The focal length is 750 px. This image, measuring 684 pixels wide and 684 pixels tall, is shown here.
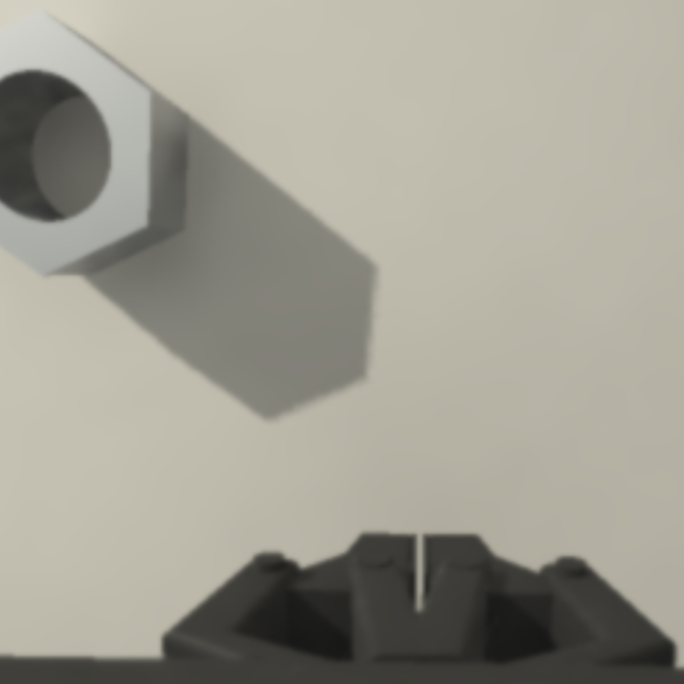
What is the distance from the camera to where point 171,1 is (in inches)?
5.21

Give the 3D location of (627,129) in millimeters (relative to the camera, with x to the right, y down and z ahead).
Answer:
(47, -34, 124)

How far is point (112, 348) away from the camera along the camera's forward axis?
0.14 m

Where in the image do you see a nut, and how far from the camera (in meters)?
(1, 132), 0.128 meters

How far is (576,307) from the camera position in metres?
0.13

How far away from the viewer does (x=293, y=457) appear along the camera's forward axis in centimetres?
13.7

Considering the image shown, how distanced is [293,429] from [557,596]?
59mm

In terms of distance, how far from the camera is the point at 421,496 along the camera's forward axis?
13.5 centimetres

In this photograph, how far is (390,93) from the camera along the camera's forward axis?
0.423 ft

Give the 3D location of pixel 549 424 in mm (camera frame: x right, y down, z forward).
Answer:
(38, 15, 130)

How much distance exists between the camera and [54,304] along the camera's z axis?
14.0 centimetres

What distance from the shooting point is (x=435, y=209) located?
0.426 ft
